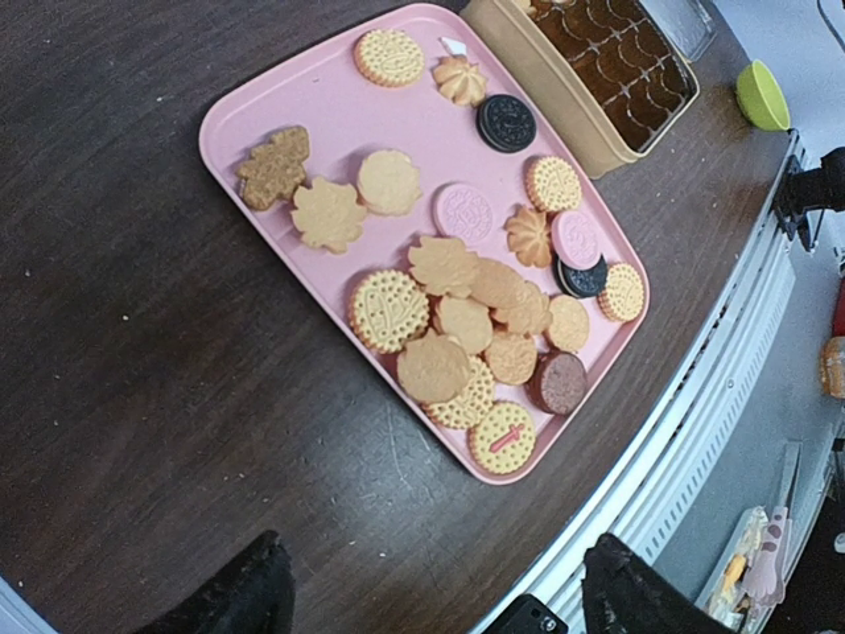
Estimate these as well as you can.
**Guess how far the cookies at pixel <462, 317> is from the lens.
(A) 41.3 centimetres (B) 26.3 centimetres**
B

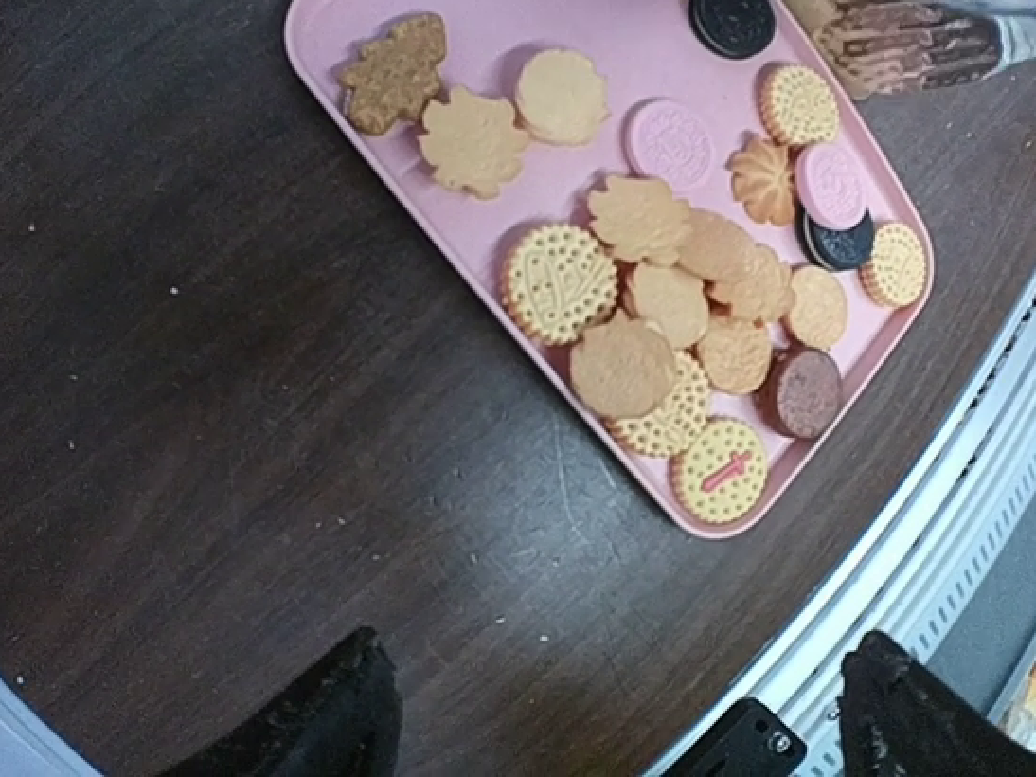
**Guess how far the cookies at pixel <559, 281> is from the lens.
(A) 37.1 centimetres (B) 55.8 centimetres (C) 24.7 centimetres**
C

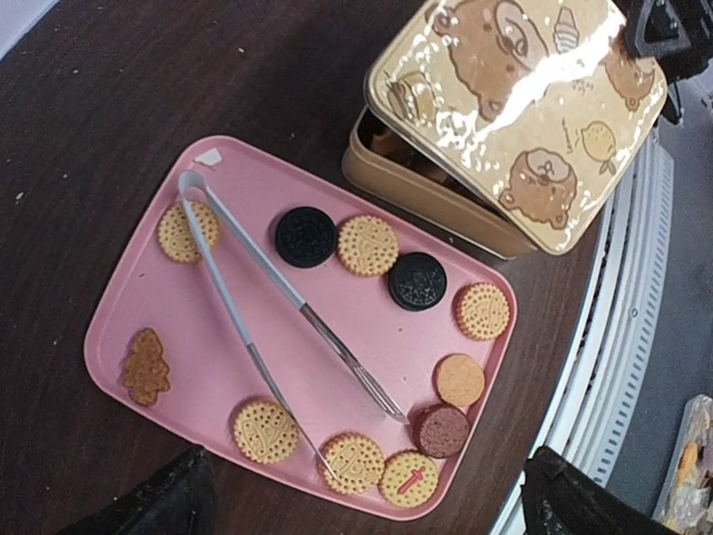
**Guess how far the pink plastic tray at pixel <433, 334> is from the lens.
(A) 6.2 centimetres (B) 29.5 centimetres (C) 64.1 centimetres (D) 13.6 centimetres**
B

